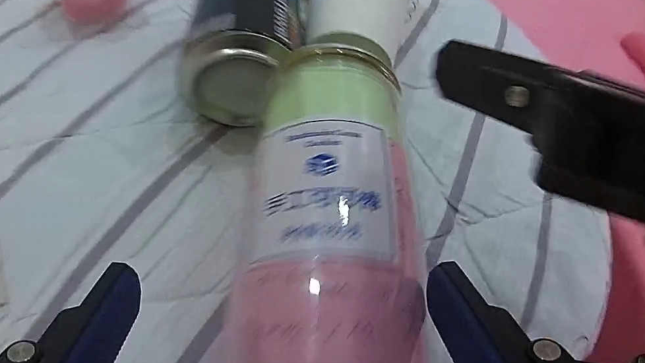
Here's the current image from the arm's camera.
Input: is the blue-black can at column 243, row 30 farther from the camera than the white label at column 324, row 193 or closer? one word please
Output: farther
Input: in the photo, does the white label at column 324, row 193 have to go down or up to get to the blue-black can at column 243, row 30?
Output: up
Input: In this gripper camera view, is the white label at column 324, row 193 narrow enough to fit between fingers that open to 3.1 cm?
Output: Nope
